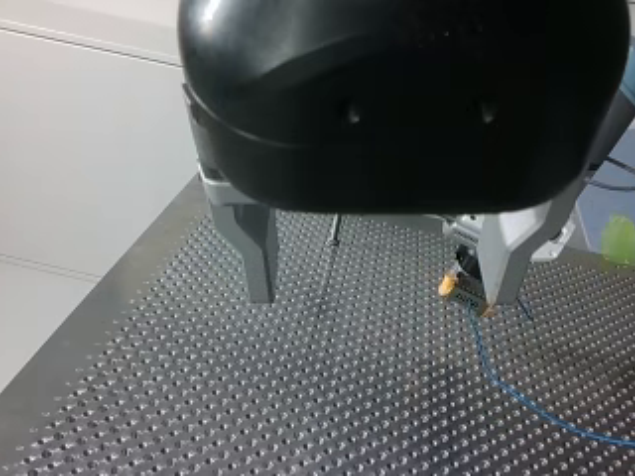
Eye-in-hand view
Pixel x=239, y=401 and pixel x=376, y=252: which is further from the camera? Answer: pixel x=376, y=252
Determine the additional camera distance of pixel x=147, y=238 over pixel x=231, y=389. Answer in centimeters. Digits only. Answer: 21
How far does pixel x=56, y=357 lie from the point of view of this shot? Answer in centimeters. Digits only. Answer: 60
From this vantage point, how far off is pixel x=185, y=114? Answer in centimeters. Digits only. Answer: 148
Tell me the distance from the viewpoint to pixel x=175, y=330. Answer in centimeters. Digits only. Answer: 66
Please give distance of pixel x=175, y=330 from pixel x=376, y=252. Answer in centimeters. Digits only. Answer: 34
What's the 3D distance pixel x=56, y=357 to pixel x=239, y=401? Answer in centimeters. Digits only. Answer: 18
